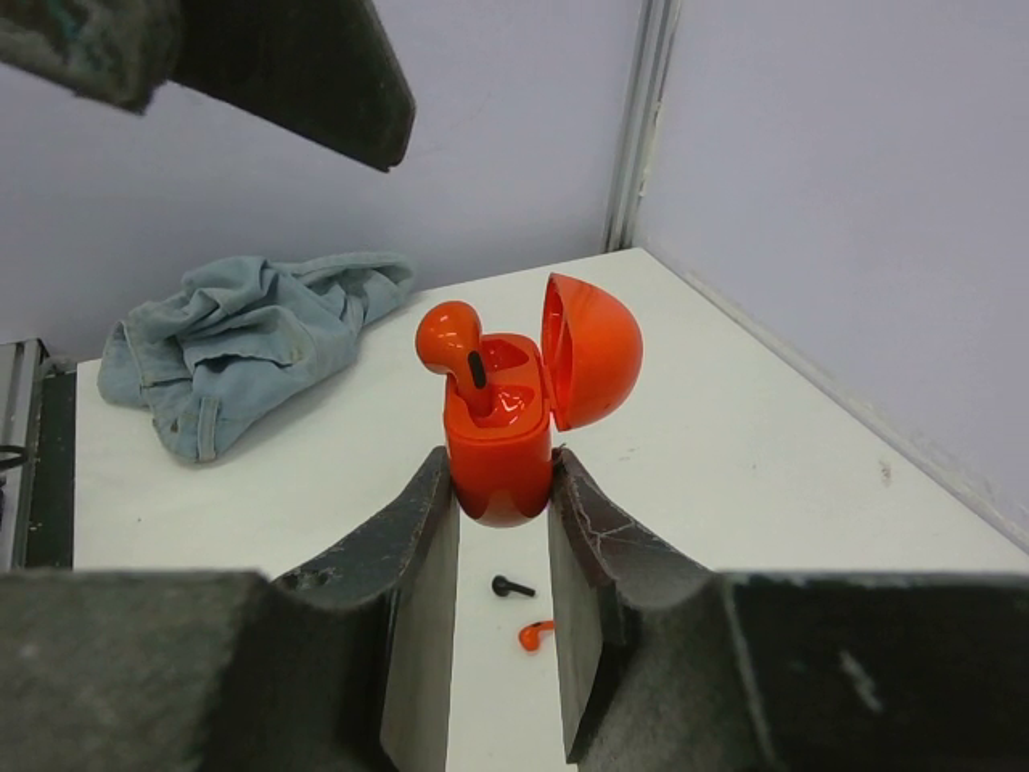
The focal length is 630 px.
which direction does the cloth located at (254, 330) have to move sideways to be centered in the pic? right
If the red earbud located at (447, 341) stays put, which way does the cloth located at (254, 330) go to reach it, right or left? right
quick depth q: does the red earbud need to go farther from the cam or closer to the cam to get to the cloth located at (254, 330)? farther
